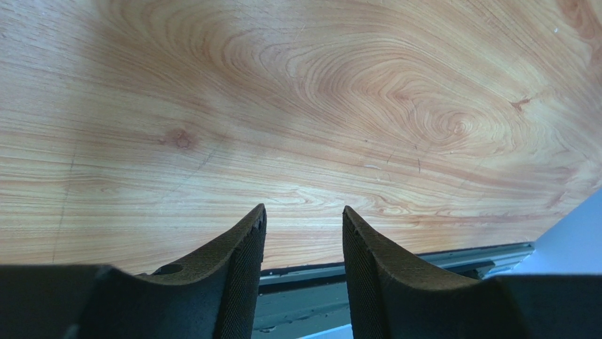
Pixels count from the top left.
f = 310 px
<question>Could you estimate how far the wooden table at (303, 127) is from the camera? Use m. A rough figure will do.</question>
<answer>Around 0.17 metres.</answer>
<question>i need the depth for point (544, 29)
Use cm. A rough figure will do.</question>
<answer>Around 20 centimetres.</answer>
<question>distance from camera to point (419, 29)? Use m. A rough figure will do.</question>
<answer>Around 0.16 metres.</answer>
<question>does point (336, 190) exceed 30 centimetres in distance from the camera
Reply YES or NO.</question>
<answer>NO.</answer>
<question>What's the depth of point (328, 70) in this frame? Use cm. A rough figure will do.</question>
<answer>Around 15 centimetres.</answer>
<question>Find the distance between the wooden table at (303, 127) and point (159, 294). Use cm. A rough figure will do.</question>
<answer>Around 13 centimetres.</answer>
